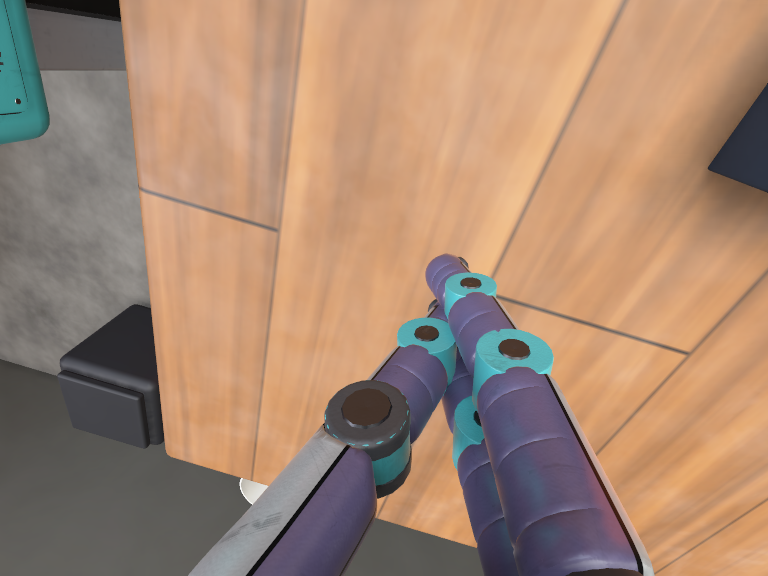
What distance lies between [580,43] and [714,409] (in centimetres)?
26.1

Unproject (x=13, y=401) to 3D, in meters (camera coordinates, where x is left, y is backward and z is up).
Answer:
(1.628, -1.629, -0.499)

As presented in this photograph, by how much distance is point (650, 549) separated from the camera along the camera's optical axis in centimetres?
35.4

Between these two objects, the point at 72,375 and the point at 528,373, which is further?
the point at 72,375

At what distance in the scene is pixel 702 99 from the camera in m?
0.174

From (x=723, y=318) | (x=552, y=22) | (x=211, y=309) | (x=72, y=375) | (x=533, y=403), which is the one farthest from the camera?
(x=72, y=375)

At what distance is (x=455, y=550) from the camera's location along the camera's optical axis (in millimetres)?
1576

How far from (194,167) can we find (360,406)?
21.4cm

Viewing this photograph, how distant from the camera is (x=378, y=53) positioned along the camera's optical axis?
0.184m

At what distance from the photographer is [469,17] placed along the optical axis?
17.1cm

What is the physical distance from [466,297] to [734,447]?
323mm

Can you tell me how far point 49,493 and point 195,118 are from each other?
6.075ft

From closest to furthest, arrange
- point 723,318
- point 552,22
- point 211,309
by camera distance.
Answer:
1. point 552,22
2. point 723,318
3. point 211,309

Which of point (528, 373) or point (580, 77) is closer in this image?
point (528, 373)

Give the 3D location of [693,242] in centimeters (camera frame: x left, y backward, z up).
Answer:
(-17.3, -20.7, 2.5)

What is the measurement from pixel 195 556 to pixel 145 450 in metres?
0.510

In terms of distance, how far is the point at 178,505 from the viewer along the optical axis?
1.458 m

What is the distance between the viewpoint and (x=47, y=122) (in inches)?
10.80

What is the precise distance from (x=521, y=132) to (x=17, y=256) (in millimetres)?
1938

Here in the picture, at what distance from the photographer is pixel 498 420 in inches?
2.46

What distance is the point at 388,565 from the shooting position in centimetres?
146.8

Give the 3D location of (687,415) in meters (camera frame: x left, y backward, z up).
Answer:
(-0.219, -0.267, -0.092)

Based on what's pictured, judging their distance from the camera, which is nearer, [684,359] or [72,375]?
[684,359]
